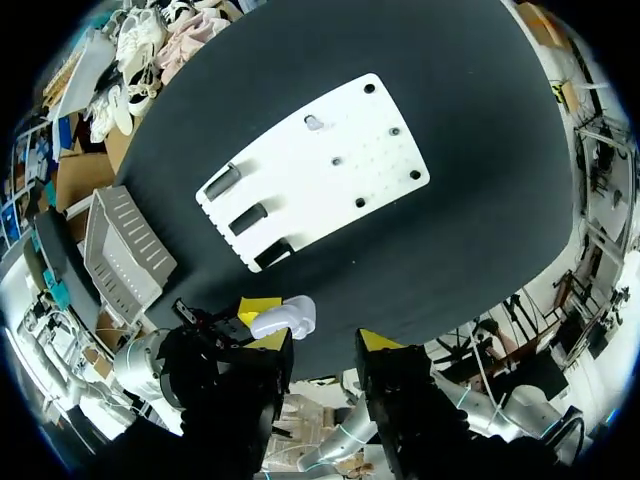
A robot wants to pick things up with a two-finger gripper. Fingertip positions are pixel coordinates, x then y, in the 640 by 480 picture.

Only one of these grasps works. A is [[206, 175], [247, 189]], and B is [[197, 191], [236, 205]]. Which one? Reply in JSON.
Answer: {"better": "A", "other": "slips"}

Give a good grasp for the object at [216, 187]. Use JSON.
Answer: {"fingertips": [[219, 167], [237, 192]]}

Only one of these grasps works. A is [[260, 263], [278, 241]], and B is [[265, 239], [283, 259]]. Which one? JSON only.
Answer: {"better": "B", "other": "finger_hits_object"}

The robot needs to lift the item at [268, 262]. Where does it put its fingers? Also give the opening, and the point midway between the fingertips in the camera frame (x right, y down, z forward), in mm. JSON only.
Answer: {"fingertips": [[267, 237], [286, 258]], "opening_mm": 42, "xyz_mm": [-68, -5, 297]}

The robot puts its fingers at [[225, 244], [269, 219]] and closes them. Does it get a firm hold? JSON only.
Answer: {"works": false, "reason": "finger_hits_object"}

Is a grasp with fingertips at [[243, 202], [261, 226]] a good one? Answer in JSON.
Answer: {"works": true}

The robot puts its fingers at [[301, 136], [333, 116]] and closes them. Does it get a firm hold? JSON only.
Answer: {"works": true}

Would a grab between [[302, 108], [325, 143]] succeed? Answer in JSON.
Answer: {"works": true}

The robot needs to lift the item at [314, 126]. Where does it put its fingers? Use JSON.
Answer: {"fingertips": [[305, 137], [324, 114]]}

